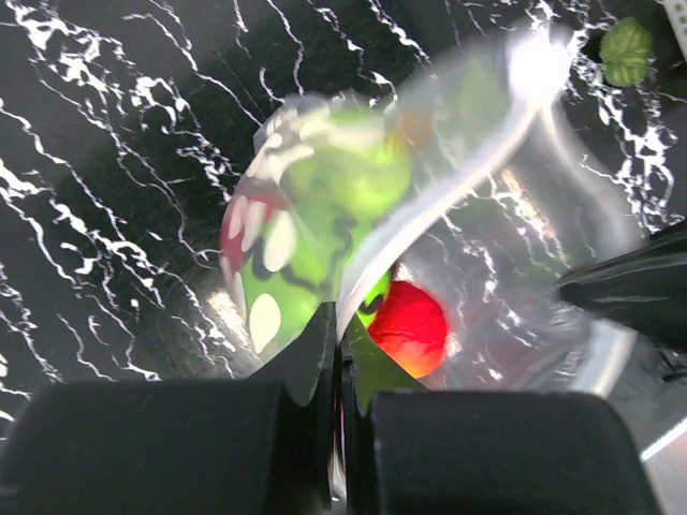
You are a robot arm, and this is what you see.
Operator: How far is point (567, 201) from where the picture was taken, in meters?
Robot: It's roughly 0.377 meters from the lens.
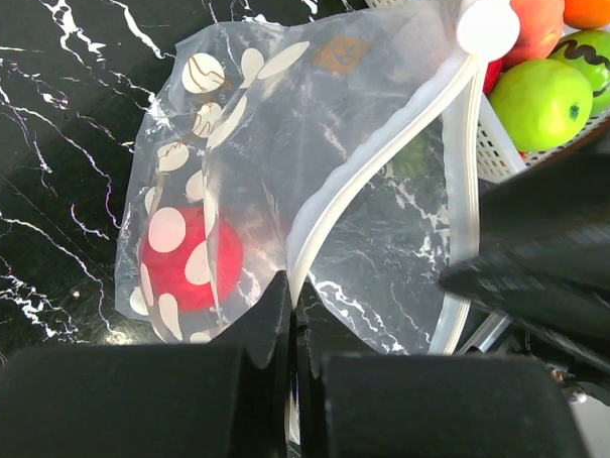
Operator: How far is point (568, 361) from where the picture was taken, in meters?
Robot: It's roughly 0.390 meters from the lens.
